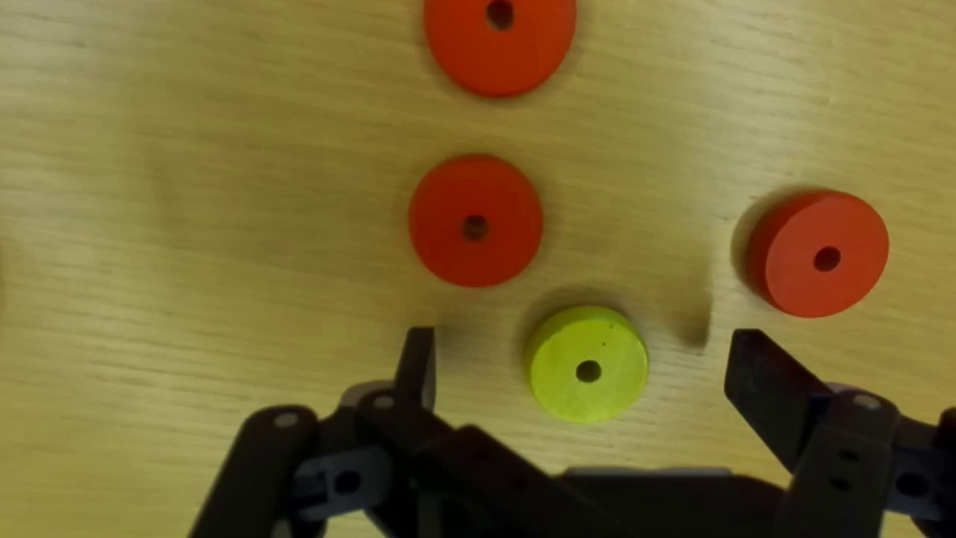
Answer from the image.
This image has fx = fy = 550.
Q1. A cursor meant for the orange-red disc at (818, 251) was placed on the orange disc at (499, 39) by mistake. Which direction, as seen in this photo, corrects it: right or left?
A) right
B) left
A1. A

Q2. Shove the orange-red disc at (818, 251) away from the orange disc at (499, 39): does it go left or right in this picture?
A) left
B) right
A2. B

